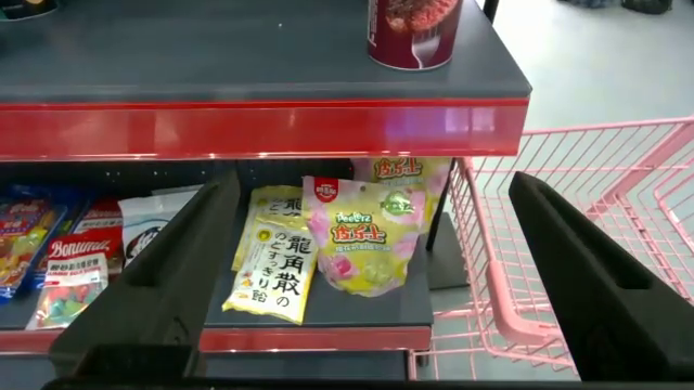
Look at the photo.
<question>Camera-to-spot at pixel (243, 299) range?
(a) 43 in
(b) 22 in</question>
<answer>(b)</answer>
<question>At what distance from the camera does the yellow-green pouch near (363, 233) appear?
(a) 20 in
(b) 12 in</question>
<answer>(a)</answer>
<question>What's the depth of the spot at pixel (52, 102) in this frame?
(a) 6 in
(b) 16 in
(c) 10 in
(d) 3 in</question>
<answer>(c)</answer>
